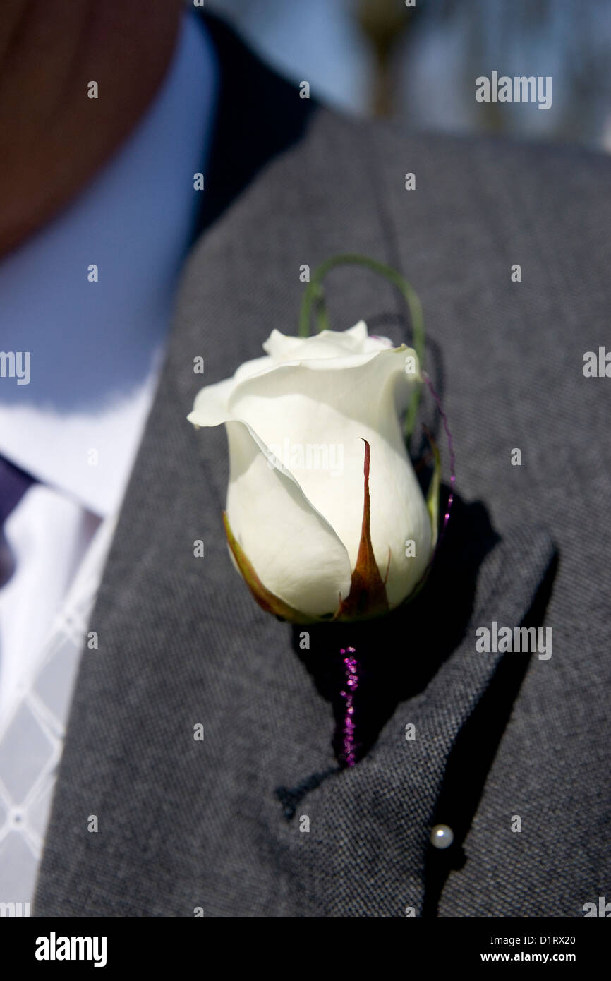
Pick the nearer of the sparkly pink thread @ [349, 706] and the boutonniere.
The boutonniere, by the look of it.
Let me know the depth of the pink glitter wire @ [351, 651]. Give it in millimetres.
It's 145 mm away.
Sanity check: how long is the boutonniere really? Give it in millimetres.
Roughly 61 mm.
